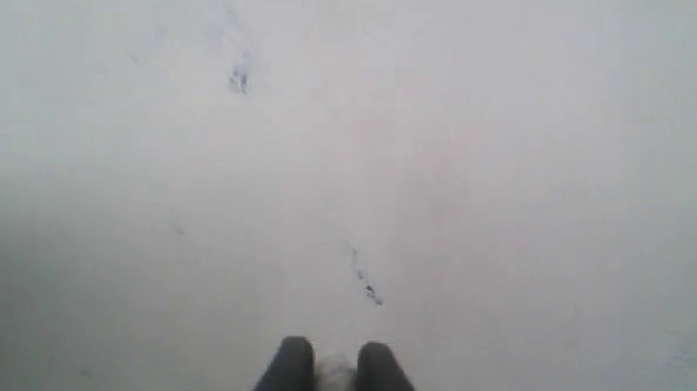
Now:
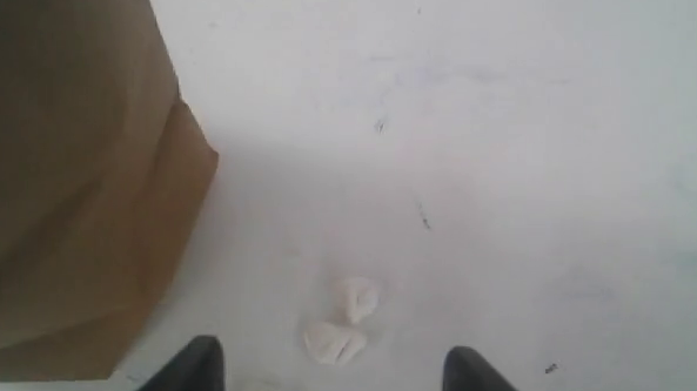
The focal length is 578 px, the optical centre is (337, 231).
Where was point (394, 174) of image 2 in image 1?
[282, 175]
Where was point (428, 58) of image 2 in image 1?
out of view
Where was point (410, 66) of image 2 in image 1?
out of view
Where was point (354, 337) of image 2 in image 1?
out of view
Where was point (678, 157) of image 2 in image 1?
out of view
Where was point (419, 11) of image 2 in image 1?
out of view
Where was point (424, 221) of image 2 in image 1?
[363, 274]
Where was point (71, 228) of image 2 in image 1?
out of view
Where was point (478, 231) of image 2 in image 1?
[483, 276]
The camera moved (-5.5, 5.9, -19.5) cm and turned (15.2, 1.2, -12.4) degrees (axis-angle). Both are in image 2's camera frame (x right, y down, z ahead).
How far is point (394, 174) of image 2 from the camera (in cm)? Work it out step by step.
Match in image 1: (282, 175)
Lens distortion: small
Corrected for the turn = (282, 175) rotated by (-15.2, -1.2, 12.4) degrees = (266, 316)
Shift in y = 316 - 174 = 142 px
Pixels from centre = 316 - 231 = 85 px
Depth = (focal length * move down - pixels from centre * move ahead) / shift = (578 * 5.9 - 85 * (-19.5)) / 142 = (3410.2 - (-1657.5)) / 142 = 5067.7 / 142 = 35.7 cm
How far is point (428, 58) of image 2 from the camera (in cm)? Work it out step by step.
Match in image 1: out of view, so can't triangulate
Estimated depth: about 39.4 cm
